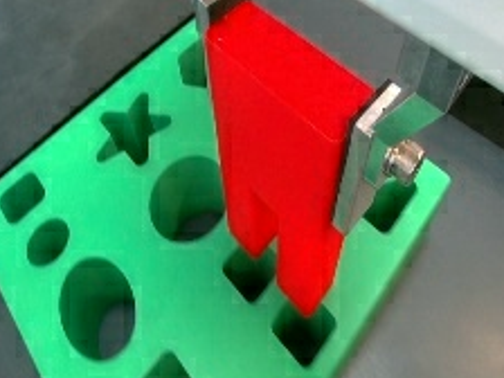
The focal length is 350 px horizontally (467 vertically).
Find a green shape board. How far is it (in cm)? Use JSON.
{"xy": [97, 217], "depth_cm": 22.6}
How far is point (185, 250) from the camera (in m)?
0.21
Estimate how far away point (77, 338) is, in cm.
21.0
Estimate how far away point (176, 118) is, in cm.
25.9
